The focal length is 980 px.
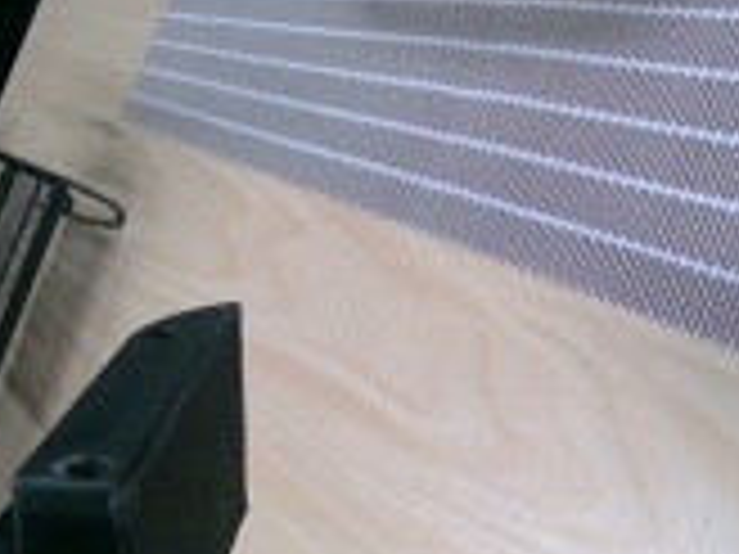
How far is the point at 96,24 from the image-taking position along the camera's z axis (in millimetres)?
509

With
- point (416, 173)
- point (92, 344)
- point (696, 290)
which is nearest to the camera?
point (696, 290)

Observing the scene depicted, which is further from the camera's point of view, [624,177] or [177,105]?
[177,105]

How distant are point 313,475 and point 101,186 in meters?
0.22

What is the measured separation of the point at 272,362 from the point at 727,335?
0.15 meters

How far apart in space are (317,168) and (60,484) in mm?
237

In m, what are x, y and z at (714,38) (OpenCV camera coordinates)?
(0.071, -0.049, 0.200)

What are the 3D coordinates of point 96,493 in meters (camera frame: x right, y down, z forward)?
(-0.019, 0.015, 0.069)

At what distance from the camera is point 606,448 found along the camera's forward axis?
189 mm

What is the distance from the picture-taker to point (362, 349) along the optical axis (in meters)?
0.26

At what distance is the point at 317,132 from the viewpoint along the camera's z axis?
30.8cm

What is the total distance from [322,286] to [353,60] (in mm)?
74

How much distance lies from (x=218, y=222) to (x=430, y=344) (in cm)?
12.7

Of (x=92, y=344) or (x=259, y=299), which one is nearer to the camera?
(x=259, y=299)

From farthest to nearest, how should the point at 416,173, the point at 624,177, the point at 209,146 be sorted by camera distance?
the point at 209,146 → the point at 416,173 → the point at 624,177

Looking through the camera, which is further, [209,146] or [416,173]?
[209,146]

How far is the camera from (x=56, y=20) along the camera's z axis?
0.57m

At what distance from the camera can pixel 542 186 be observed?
0.735 ft

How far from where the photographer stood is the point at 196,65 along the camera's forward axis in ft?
1.30

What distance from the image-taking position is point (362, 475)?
0.24 metres

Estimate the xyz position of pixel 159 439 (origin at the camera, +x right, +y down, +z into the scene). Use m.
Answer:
(-0.016, 0.013, 0.077)

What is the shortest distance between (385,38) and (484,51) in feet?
0.16

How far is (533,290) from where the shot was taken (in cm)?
21.7
